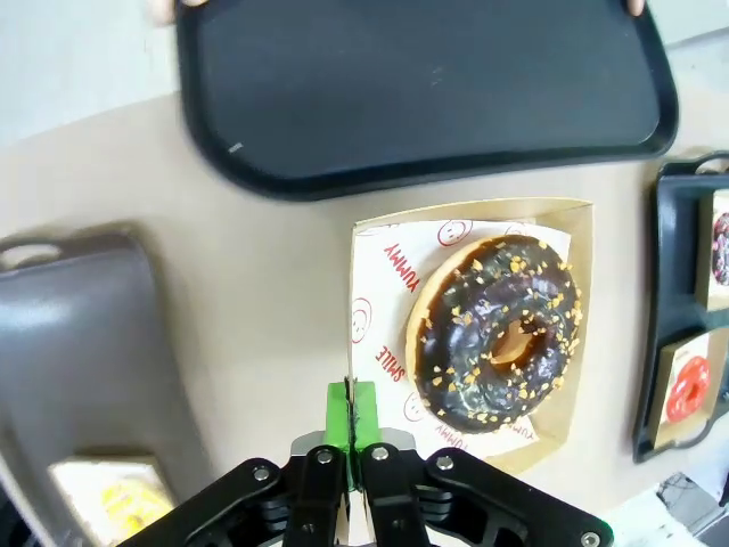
**Report the depth value at pixel 615,419. [m] Roughly is fine. Format: JSON**
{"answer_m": 0.42}

**what is distance of pixel 136,351 to the camera
[m] Roughly is fine. Format: JSON**
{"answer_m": 0.33}

**which one closer to camera, pixel 197,272 or pixel 657,348? Format: JSON**
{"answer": "pixel 197,272"}

**What's the z-distance of pixel 201,35 from the camera, in m? Roughly is fine. Format: JSON**
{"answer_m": 0.29}

